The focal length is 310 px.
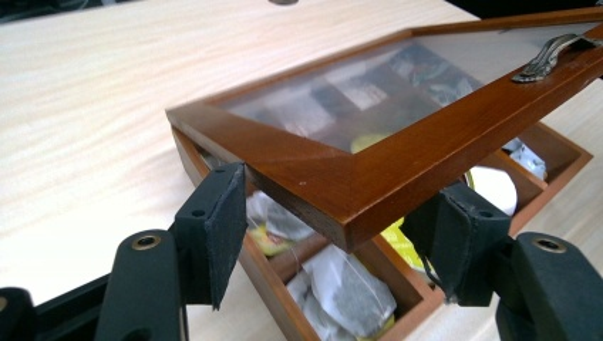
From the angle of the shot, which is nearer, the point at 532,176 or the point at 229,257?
the point at 229,257

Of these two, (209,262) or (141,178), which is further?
(141,178)

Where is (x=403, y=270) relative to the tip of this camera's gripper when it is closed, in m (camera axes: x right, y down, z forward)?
(0.045, 0.048, 0.052)

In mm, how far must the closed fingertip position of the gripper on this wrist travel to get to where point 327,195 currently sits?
34

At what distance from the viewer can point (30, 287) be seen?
19.2 cm

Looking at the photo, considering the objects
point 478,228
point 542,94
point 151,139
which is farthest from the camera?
point 151,139

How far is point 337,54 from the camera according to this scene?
288 millimetres

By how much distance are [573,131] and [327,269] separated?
0.337m

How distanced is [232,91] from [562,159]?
0.894 feet

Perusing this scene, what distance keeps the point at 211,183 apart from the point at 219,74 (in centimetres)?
28.6

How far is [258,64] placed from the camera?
36.1cm

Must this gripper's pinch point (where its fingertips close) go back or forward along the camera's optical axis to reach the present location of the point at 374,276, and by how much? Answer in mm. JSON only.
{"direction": "forward", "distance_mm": 64}

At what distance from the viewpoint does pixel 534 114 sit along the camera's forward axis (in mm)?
99

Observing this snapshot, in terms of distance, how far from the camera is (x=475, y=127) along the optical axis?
0.298ft

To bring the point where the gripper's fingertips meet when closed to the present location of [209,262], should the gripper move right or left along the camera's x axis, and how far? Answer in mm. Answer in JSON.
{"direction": "left", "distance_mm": 31}

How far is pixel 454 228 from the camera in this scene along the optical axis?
0.242 ft

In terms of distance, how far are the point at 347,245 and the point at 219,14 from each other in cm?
44.3

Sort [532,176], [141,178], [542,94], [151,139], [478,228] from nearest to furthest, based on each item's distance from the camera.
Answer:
[478,228] → [542,94] → [532,176] → [141,178] → [151,139]

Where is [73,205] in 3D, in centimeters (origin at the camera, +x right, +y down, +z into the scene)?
(-17.0, 2.7, 22.9)

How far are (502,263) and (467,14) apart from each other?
21.82 inches

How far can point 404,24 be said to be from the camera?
1.502ft

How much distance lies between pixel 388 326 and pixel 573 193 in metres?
0.237

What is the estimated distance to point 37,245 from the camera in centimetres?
20.9

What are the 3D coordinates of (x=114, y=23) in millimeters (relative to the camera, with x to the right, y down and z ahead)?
(-238, -188, 392)

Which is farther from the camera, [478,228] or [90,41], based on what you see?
[90,41]

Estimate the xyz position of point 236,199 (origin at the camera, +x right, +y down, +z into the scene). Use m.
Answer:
(-0.018, 0.009, 0.089)

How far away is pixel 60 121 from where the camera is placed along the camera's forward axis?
0.280 metres
